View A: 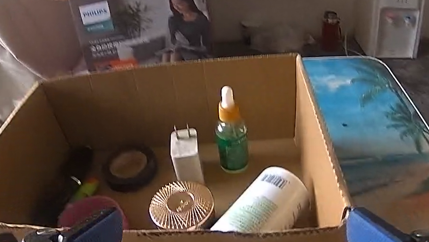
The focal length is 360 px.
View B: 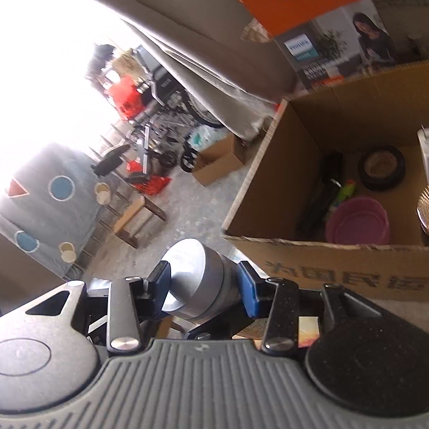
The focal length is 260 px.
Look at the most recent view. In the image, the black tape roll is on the right.
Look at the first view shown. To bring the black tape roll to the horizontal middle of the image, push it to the right.
